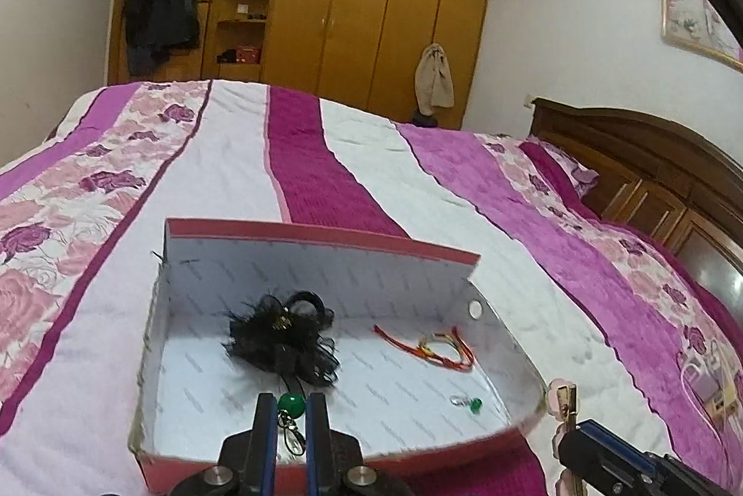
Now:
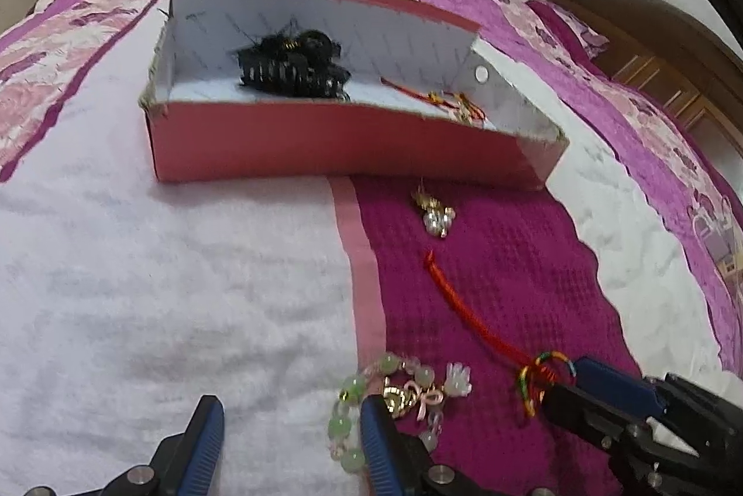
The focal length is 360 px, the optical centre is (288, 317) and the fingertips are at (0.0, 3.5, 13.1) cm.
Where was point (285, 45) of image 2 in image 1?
[277, 326]
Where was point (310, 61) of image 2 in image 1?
[299, 345]
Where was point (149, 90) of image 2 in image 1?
[137, 426]
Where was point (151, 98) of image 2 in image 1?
[140, 442]
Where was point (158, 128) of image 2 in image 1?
[146, 470]
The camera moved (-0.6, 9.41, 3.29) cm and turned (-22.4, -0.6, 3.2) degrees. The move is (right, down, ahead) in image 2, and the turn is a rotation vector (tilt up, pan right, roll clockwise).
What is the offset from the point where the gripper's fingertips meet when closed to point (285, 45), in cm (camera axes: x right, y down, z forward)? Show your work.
Same point in image 1: (277, 326)
Lens distortion: too large to triangulate
Depth by eye ≈ 18.9 cm
Right of the camera ≈ -0.2 cm
Down from the camera ≈ -18.0 cm
Offset = (right, down, depth) - fingertips = (-0.2, -18.0, 18.9) - (0.0, 3.5, 13.1) = (-0.2, -21.5, 5.8) cm
Between the fingers? no
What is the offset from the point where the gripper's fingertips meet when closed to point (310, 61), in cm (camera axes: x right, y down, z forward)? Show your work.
Same point in image 1: (299, 345)
Lens distortion: too large to triangulate
Depth by eye ≈ 19.2 cm
Right of the camera ≈ 1.4 cm
Down from the camera ≈ -16.8 cm
Offset = (right, down, depth) - fingertips = (1.4, -16.8, 19.2) - (0.0, 3.5, 13.1) = (1.4, -20.3, 6.1) cm
Between the fingers? no
